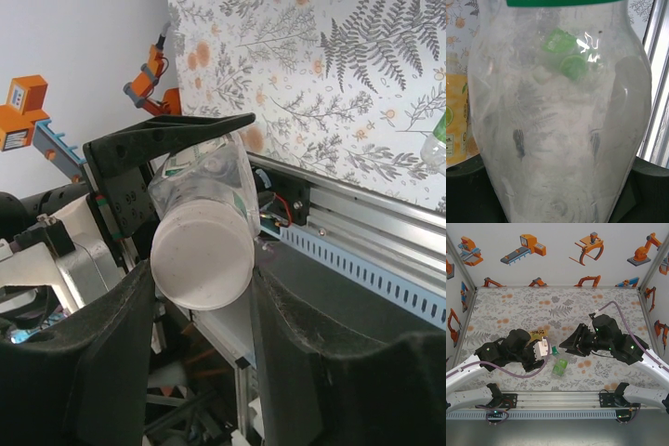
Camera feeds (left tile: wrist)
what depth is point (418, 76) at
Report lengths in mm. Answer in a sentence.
Point (418, 76) sits 345 mm from the camera.
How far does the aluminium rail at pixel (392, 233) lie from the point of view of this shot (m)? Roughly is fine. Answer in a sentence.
The aluminium rail at pixel (392, 233) has a depth from the camera of 0.43 m.
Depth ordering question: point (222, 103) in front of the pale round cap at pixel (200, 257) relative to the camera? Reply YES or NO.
NO
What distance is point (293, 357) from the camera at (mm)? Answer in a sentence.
In camera coordinates, point (293, 357) has a depth of 65 mm.
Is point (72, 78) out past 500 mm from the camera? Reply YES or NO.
YES
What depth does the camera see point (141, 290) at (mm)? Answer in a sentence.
From the viewpoint of this photo, point (141, 290) is 108 mm away.
